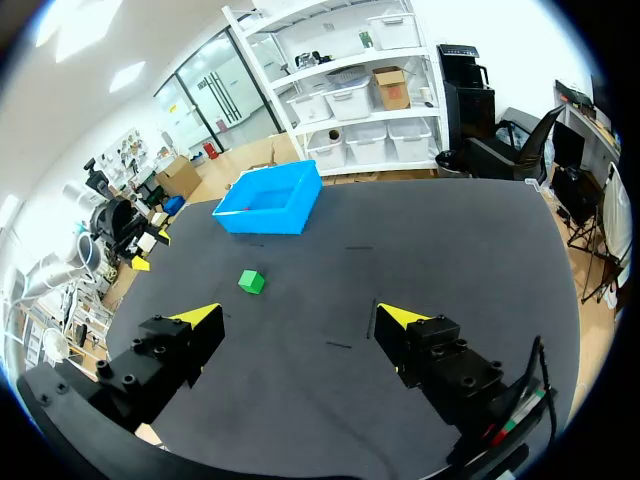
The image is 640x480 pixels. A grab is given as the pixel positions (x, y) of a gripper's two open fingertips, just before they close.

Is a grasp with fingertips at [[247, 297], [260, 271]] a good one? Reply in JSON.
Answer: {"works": true}

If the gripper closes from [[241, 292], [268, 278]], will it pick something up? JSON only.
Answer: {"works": true}

